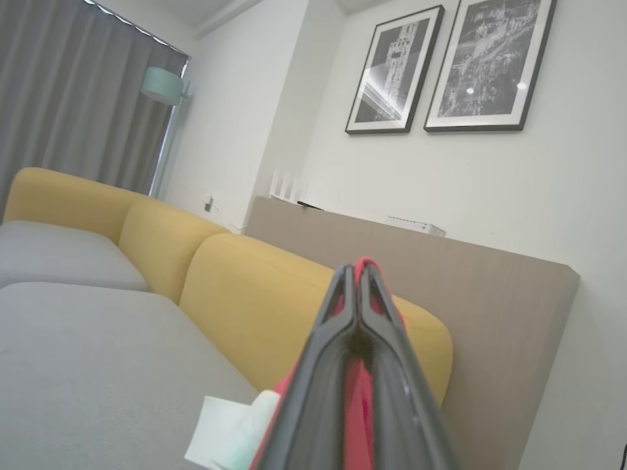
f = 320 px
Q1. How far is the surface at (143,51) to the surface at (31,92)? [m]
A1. I'd say 0.93 m.

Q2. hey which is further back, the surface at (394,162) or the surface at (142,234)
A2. The surface at (142,234) is the more distant one.

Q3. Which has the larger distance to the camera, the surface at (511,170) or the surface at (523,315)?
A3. The surface at (511,170).

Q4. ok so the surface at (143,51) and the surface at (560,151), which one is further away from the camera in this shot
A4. The surface at (143,51) is deeper.

